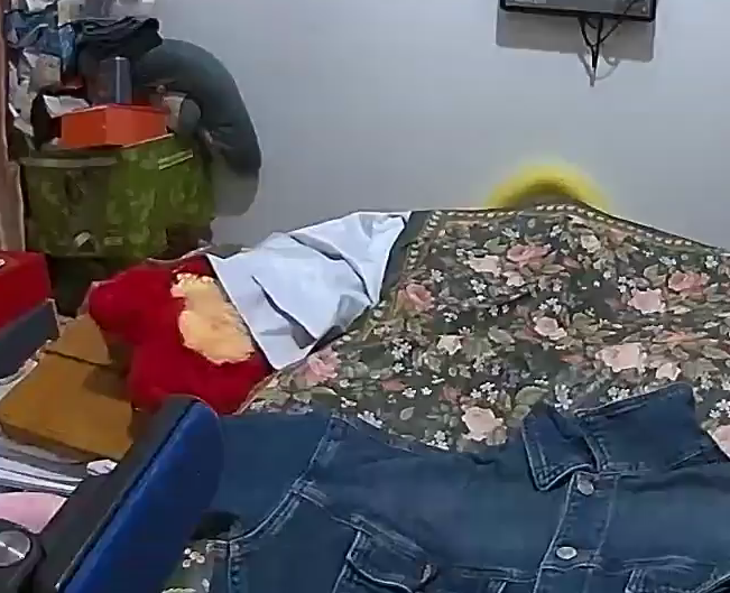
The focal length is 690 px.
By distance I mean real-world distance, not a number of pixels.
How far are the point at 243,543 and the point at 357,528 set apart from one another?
96mm

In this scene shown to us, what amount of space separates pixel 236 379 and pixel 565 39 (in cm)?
133.1

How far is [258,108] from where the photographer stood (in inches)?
78.54

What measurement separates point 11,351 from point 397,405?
789 mm

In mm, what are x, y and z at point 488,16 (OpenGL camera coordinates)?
(313, 745, -1708)

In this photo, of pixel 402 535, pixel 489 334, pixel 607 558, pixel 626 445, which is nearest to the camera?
pixel 607 558

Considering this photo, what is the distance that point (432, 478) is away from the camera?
0.62 metres

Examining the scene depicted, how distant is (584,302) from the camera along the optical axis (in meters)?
0.97

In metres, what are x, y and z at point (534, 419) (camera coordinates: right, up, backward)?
(0.167, -0.127, -0.677)

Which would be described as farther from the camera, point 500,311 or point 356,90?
point 356,90

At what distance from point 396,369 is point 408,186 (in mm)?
1226

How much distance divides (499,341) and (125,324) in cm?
46.0

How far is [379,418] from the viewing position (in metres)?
0.73

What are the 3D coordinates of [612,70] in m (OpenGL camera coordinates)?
(0.643, 0.594, -1.658)

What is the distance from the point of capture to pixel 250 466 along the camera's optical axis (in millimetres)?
603

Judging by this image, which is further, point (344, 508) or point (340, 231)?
point (340, 231)

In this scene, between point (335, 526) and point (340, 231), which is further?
point (340, 231)

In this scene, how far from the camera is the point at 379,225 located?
1173mm

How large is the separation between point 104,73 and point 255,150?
20.48 inches

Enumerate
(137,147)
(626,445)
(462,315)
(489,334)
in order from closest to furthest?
(626,445), (489,334), (462,315), (137,147)

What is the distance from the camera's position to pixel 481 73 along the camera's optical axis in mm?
1770

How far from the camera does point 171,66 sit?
1748 millimetres

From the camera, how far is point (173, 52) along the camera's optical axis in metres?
1.75
